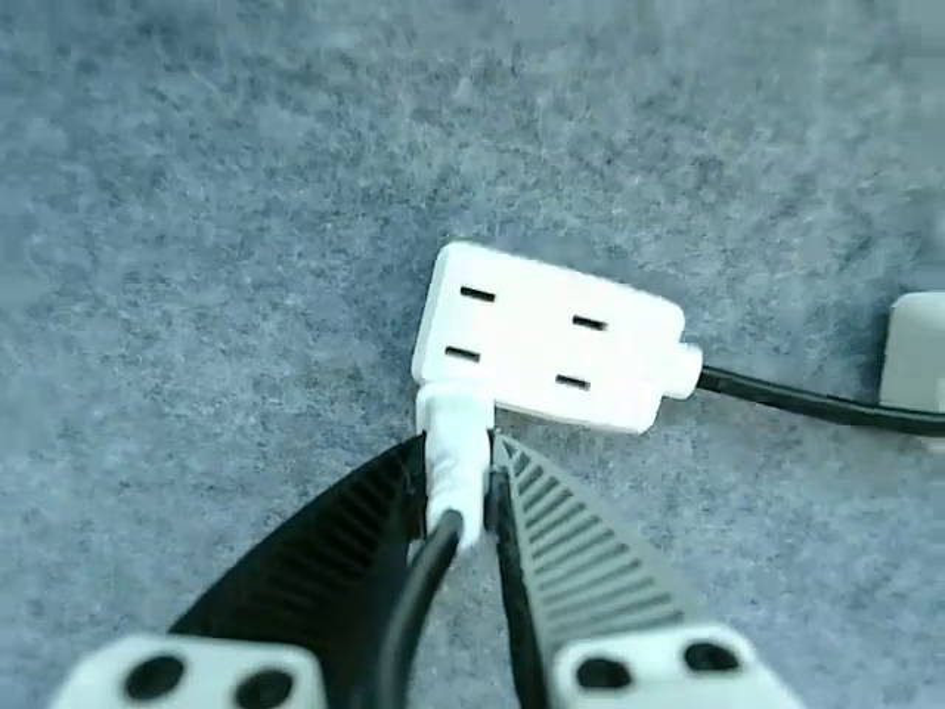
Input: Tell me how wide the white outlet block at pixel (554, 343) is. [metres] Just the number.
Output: 0.031
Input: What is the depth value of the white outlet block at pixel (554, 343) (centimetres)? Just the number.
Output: 13.8
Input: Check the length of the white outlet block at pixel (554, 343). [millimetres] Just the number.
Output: 60
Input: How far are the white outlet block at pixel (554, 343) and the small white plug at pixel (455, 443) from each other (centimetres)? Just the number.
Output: 3.1
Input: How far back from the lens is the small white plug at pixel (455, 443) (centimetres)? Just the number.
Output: 12.4
